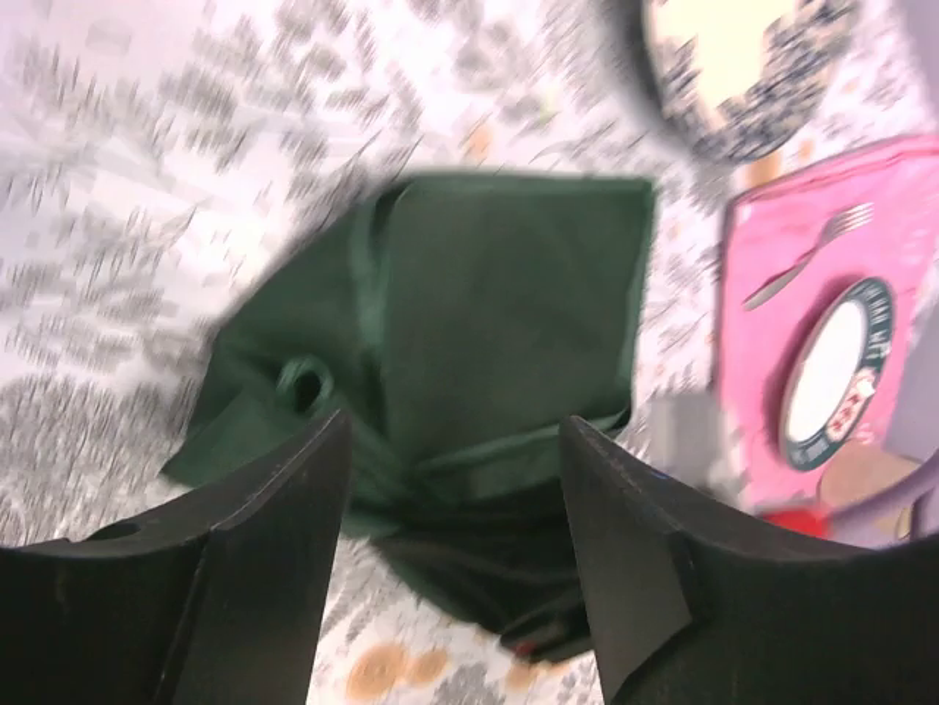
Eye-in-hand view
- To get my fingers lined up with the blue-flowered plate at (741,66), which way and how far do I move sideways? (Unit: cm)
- Right 17.3 cm.
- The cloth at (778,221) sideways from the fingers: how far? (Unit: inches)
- Right 9.5 in.
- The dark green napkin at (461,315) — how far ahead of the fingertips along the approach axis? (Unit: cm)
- Approximately 12.2 cm.
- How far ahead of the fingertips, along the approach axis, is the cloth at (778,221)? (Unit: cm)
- Approximately 27.4 cm.
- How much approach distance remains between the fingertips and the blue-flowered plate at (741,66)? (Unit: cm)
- Approximately 27.9 cm.
